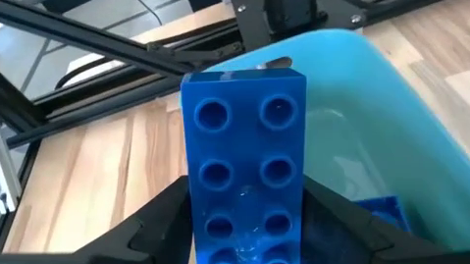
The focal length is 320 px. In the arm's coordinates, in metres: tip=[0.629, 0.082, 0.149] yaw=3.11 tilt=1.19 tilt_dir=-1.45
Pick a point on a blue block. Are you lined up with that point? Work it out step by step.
Blue block: pixel (243, 189)
Spot straight below the gripper: (242, 189)
Error right in the picture ≈ 0.005 m
Error up in the picture ≈ -0.013 m
Picture right, in the arm's axes = (cos(yaw), sin(yaw)) = (cos(3.11), sin(3.11)) = (-1.000, 0.032)
Picture up, in the arm's axes = (-sin(yaw), cos(yaw)) = (-0.032, -1.000)
Move = error right * picture right + error up * picture up = 0.005 * (-1.000, 0.032) + (-0.013) * (-0.032, -1.000) = (-0.005, 0.013) m
Goal = tip + move = (0.629, 0.082) + (-0.005, 0.013) = (0.624, 0.095) m
Distance to move = sqrt((-0.005)^2 + 0.013^2) = 0.014 m
Lined up (within 0.02 m)? 0.014 < 0.02, so yes
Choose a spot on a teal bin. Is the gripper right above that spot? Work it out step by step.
Teal bin: pixel (403, 104)
Spot straight below the gripper: (242, 189)
Error right in the picture ≈ 0.086 m
Error up in the picture ≈ 0.080 m
Picture right, in the arm's axes = (cos(yaw), sin(yaw)) = (cos(3.11), sin(3.11)) = (-1.000, 0.032)
Picture up, in the arm's axes = (-sin(yaw), cos(yaw)) = (-0.032, -1.000)
Move = error right * picture right + error up * picture up = 0.086 * (-1.000, 0.032) + 0.080 * (-0.032, -1.000) = (-0.089, -0.077) m
Goal = tip + move = (0.629, 0.082) + (-0.089, -0.077) = (0.540, 0.005) m
Distance to move = sqrt((-0.089)^2 + (-0.077)^2) = 0.118 m
Lined up (within 0.02 m)? 0.118 >= 0.02, so no
